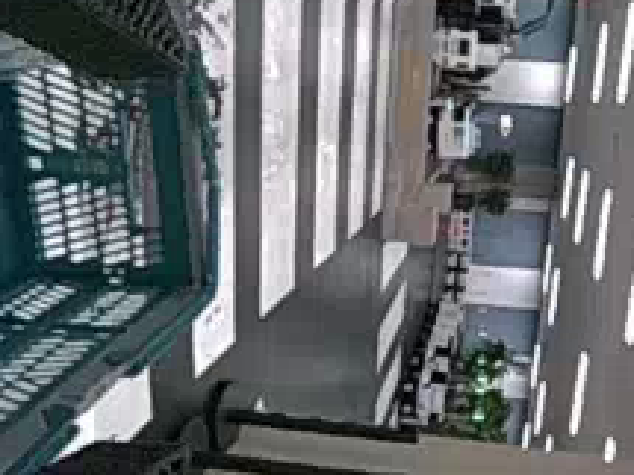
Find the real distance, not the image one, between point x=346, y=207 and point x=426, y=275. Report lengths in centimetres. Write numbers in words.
six hundred ninety-nine centimetres
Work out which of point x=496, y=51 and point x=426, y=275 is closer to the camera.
point x=496, y=51
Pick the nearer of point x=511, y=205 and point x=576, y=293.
point x=576, y=293
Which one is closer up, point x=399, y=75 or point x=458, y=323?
point x=399, y=75
